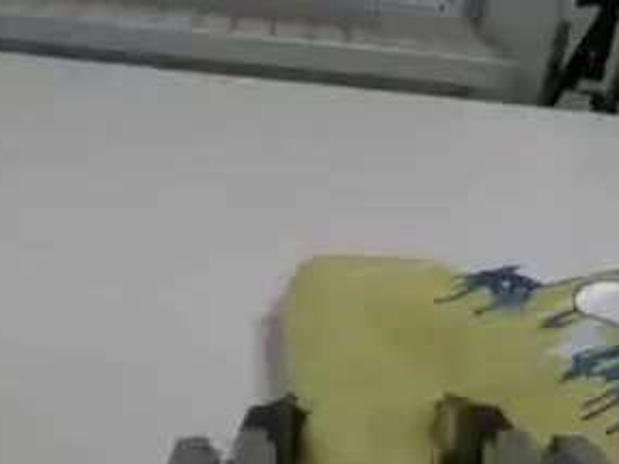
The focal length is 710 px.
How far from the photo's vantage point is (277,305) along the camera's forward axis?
29.9 cm

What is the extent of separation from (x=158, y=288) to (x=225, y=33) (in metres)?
0.777

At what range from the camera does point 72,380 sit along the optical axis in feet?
0.798

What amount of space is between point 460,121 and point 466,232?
187mm

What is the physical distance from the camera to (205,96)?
1.780 feet

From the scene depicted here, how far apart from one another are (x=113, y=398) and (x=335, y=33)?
0.948 m

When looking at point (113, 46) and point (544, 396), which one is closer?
point (544, 396)

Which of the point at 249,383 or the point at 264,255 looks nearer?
the point at 249,383

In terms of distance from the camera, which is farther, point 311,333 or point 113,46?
point 113,46

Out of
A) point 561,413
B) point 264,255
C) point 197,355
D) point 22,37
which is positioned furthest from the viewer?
point 22,37

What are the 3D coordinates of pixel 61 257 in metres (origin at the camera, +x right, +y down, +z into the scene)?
(-0.109, 0.012, 0.316)

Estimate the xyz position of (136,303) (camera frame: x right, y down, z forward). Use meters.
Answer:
(-0.069, 0.029, 0.289)

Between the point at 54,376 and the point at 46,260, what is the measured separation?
8.2cm

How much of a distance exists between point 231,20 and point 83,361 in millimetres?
923

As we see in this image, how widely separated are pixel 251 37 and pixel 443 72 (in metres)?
0.277

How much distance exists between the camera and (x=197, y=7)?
1159 millimetres

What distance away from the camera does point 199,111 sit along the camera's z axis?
51.2 centimetres

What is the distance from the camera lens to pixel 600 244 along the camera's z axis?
38.3cm

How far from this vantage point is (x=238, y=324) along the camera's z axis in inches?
11.17

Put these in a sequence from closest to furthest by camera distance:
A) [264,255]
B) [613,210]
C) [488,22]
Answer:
[264,255]
[613,210]
[488,22]

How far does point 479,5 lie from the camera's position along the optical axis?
128.3 centimetres

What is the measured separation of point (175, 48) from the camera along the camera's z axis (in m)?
1.016

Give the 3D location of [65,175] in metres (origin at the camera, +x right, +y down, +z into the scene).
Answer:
(-0.133, -0.030, 0.393)
